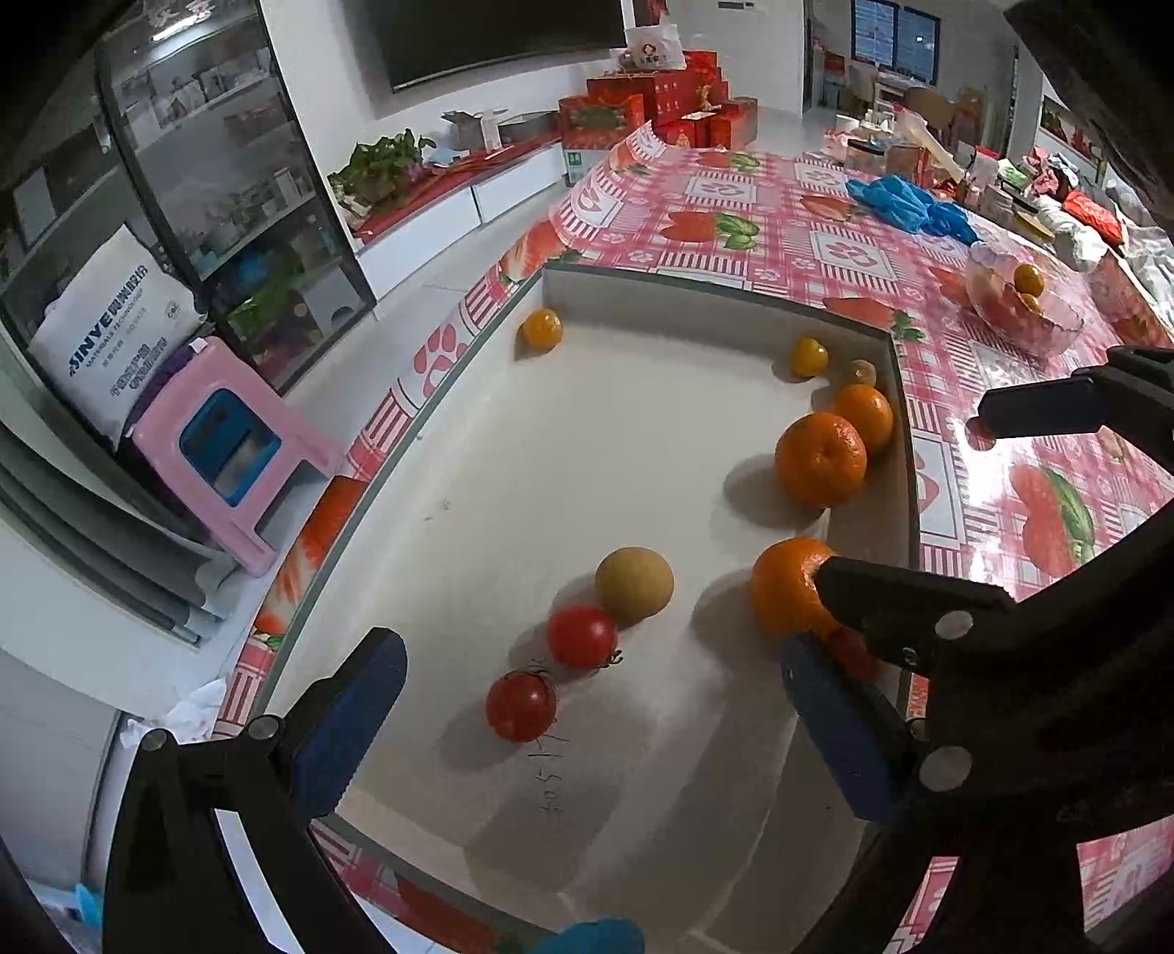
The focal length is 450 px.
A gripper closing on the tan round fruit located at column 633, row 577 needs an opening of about 2.7 centimetres.
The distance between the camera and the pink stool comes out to 88.6 centimetres.
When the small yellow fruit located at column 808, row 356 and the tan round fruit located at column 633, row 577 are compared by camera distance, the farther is the small yellow fruit.
